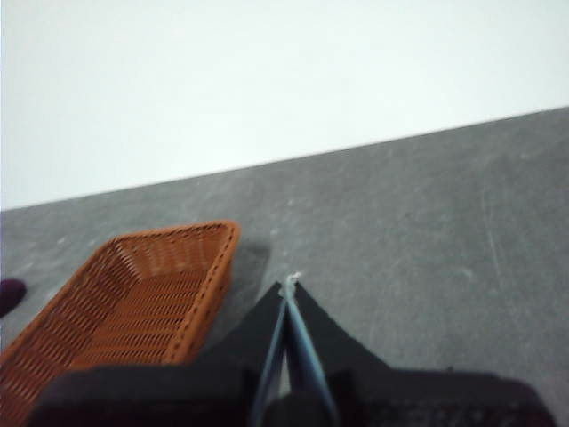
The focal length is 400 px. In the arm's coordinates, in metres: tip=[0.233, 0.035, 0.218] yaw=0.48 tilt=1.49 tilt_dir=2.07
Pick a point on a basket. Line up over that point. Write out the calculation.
Basket: at (134, 298)
Going straight down, the gripper lands: below the image
Gap right in the image ≈ -0.239 m
Gap up in the image ≈ 0.295 m
Image right, in the arm's axes = (cos(yaw), sin(yaw)) = (cos(0.48), sin(0.48)) = (0.887, 0.462)
Image up, in the arm's axes = (-sin(yaw), cos(yaw)) = (-0.462, 0.887)
Move = gap right × image right + gap up × image up = -0.239 × (0.887, 0.462) + 0.295 × (-0.462, 0.887) = (-0.348, 0.151) m
New position = tip + move = (0.233, 0.035) + (-0.348, 0.151) = (-0.115, 0.186) m
Distance to move = √((-0.348)² + 0.151²) = 0.379 m
Lined up before moving (within 0.02 m)? 0.379 ≥ 0.02, so no
